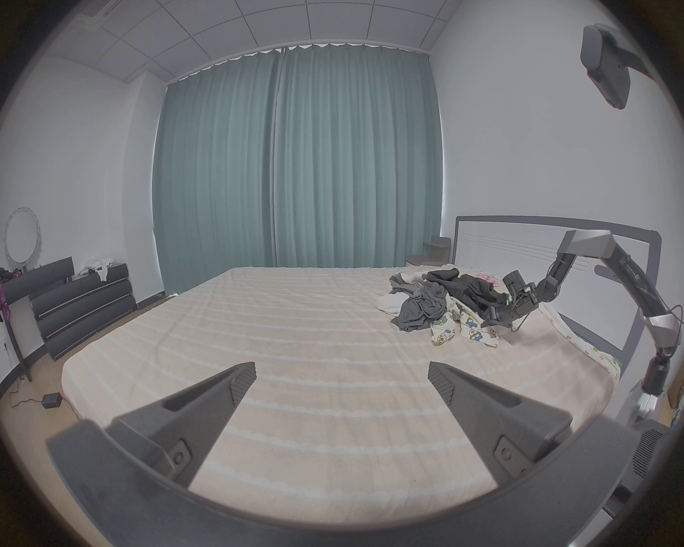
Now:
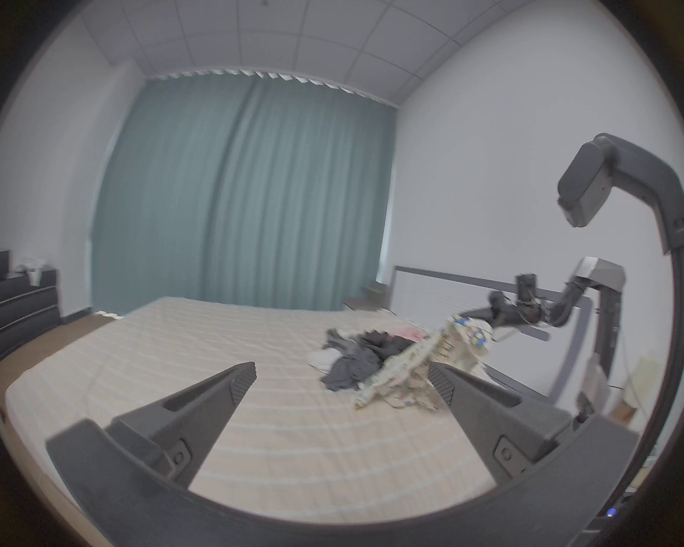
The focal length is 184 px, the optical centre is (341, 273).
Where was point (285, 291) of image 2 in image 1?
[347, 252]
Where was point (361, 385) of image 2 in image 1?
[434, 322]
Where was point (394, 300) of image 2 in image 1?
[458, 253]
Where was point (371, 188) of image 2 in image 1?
[420, 138]
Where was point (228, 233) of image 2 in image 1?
[285, 203]
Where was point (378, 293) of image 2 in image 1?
[441, 248]
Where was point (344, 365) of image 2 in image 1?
[414, 304]
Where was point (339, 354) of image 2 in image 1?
[407, 296]
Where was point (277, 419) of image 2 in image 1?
[349, 354]
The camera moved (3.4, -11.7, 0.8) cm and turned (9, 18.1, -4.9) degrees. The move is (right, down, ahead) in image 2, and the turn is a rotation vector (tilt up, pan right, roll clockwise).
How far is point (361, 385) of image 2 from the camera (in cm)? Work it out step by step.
Same point in image 1: (434, 322)
Lens distortion: too large to triangulate
Depth by eye ≈ 57.9 cm
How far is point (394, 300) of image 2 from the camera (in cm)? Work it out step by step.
Same point in image 1: (458, 253)
Lens distortion: too large to triangulate
Depth by eye ≈ 163.1 cm
